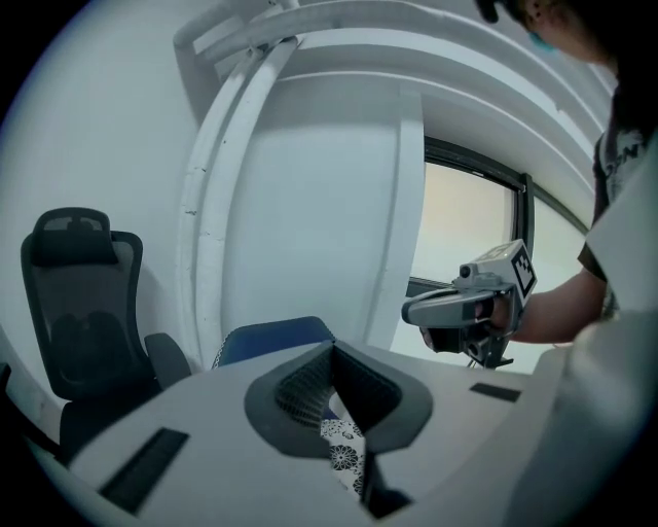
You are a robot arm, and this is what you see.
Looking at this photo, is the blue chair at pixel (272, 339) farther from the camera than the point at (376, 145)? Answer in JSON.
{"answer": false}

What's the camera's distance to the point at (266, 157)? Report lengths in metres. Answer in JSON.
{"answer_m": 0.563}

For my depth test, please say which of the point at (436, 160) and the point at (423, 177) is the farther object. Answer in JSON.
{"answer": "point at (436, 160)"}

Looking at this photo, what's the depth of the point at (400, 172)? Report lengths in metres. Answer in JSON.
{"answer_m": 0.451}

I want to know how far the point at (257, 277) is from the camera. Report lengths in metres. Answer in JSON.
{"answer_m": 0.615}

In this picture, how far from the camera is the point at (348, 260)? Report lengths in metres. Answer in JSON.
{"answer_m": 0.538}

